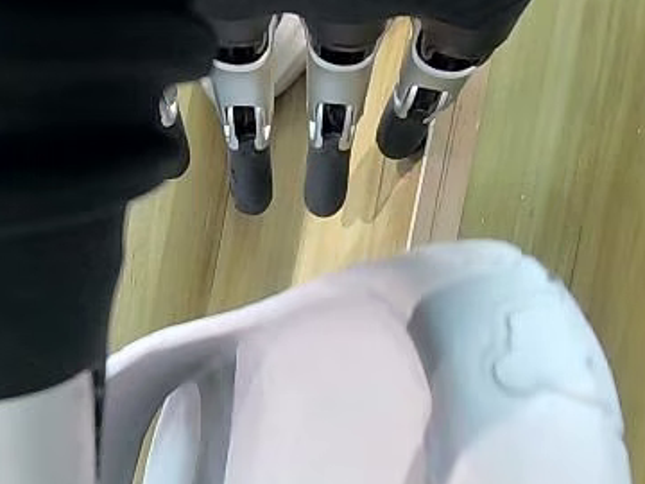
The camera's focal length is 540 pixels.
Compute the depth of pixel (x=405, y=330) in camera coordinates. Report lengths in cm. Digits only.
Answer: 12.2
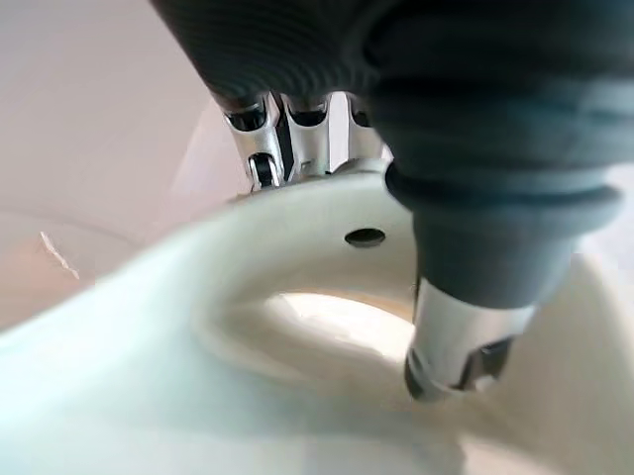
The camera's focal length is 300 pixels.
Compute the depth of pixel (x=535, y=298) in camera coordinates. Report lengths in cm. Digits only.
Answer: 6.9
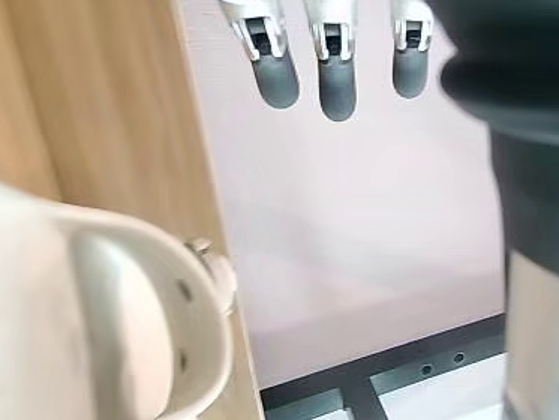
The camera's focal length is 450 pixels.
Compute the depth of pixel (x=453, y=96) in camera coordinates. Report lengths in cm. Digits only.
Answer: 5.4
